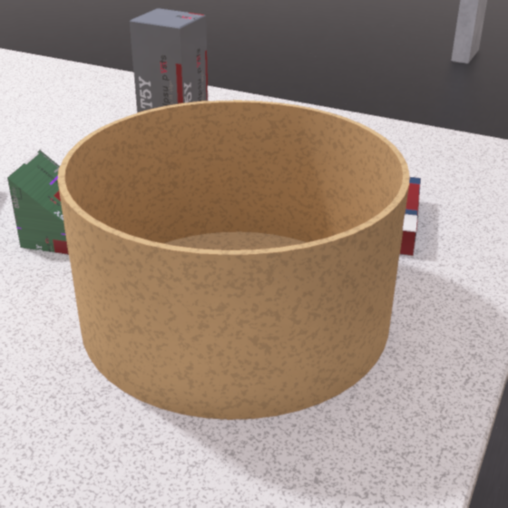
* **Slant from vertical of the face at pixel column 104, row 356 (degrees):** 0
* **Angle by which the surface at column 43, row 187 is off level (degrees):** 39
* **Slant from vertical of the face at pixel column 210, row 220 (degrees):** 0
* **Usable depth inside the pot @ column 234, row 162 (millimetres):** 112
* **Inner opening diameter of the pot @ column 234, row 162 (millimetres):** 207
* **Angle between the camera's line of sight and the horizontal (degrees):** 32
